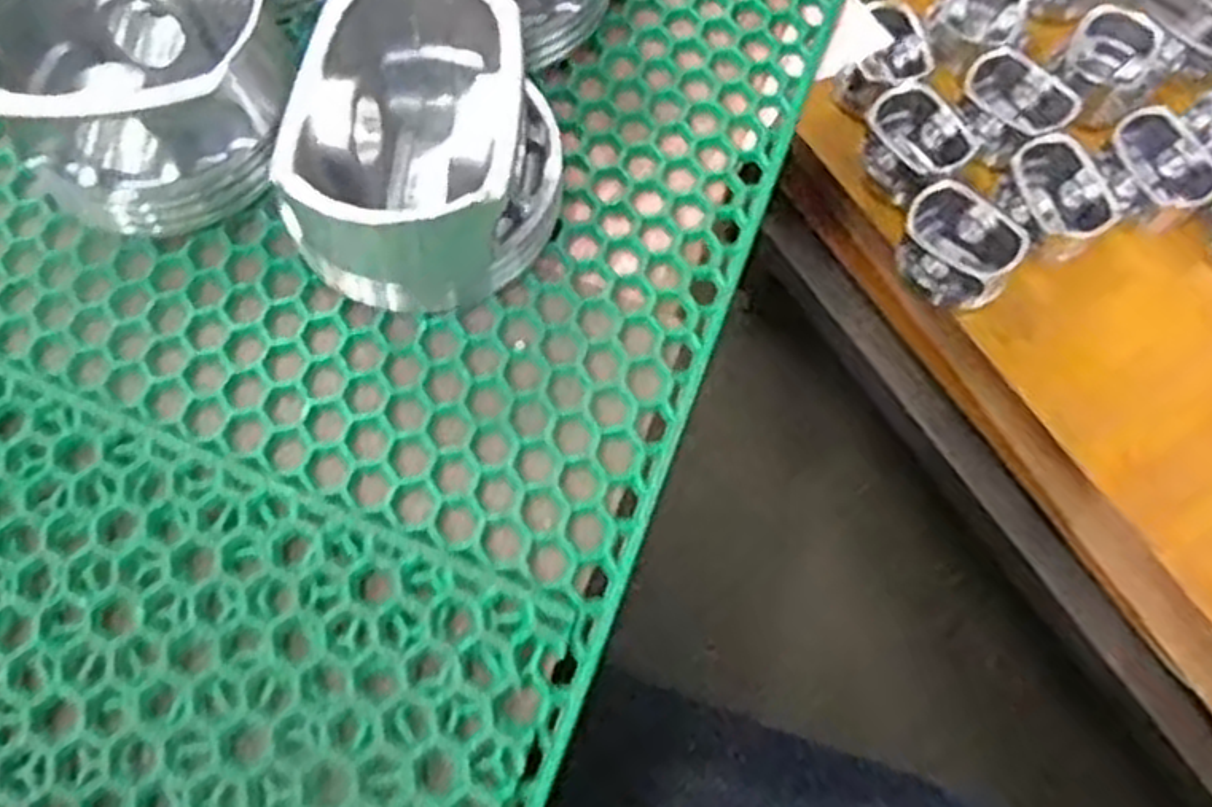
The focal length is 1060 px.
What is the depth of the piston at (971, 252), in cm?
72.6
